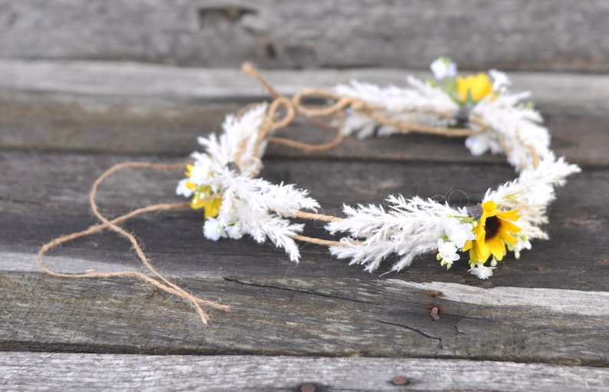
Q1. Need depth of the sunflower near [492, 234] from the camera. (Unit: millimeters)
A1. 483 millimetres

